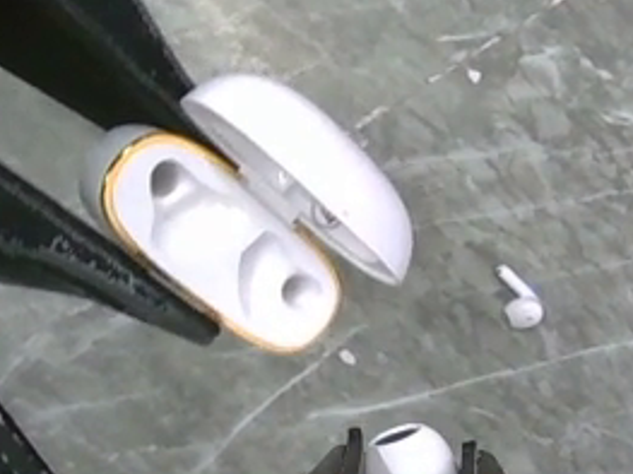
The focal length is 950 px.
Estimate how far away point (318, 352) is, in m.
0.432
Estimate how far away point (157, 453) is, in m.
0.418
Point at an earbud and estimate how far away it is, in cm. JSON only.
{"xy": [407, 470], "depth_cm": 14.3}
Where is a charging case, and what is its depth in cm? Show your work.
Pixel: (237, 229)
Edges: (175, 286), (335, 126)
Apparent span = √((335 − 175)² + (286 − 126)²) = 226 px
Real span ≈ 4.1 cm
Depth = focal length × real span / apparent span = 950 × 4.1 / 226 = 17.2 cm
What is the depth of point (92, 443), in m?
0.411
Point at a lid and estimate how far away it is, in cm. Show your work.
Pixel: (306, 169)
Edges: (215, 79), (406, 270)
Apparent span = √((406 − 215)² + (270 − 79)²) = 270 px
Real span ≈ 4.8 cm
Depth = focal length × real span / apparent span = 950 × 4.8 / 270 = 16.9 cm
